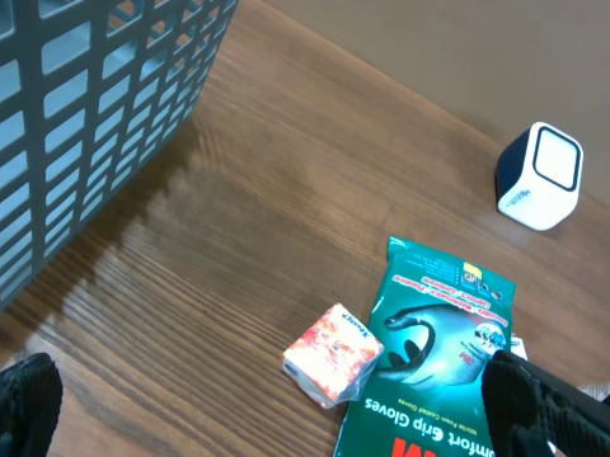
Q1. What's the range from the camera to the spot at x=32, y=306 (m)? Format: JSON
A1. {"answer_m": 0.284}

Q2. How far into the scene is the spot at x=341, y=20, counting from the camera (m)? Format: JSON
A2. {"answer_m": 0.648}

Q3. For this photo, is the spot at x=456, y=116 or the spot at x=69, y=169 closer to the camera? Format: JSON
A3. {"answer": "spot at x=69, y=169"}

